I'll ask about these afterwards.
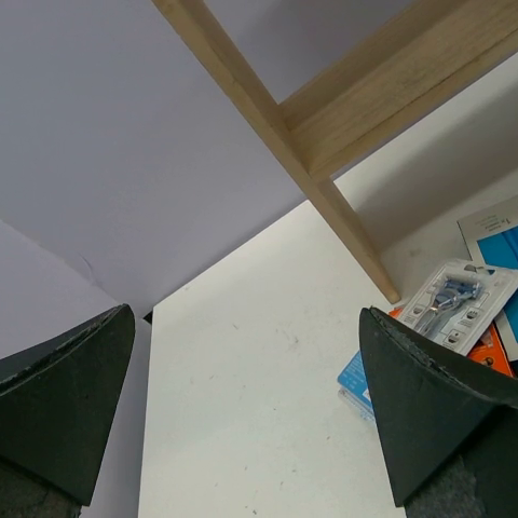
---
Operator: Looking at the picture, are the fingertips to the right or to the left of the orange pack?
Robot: Left.
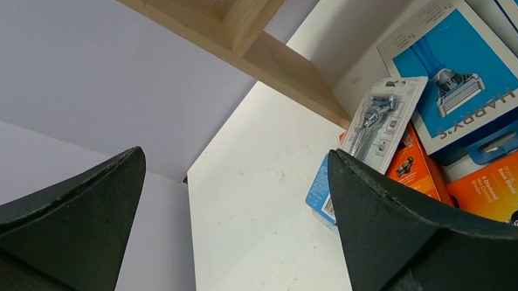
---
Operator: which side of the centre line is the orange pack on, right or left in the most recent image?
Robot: Right.
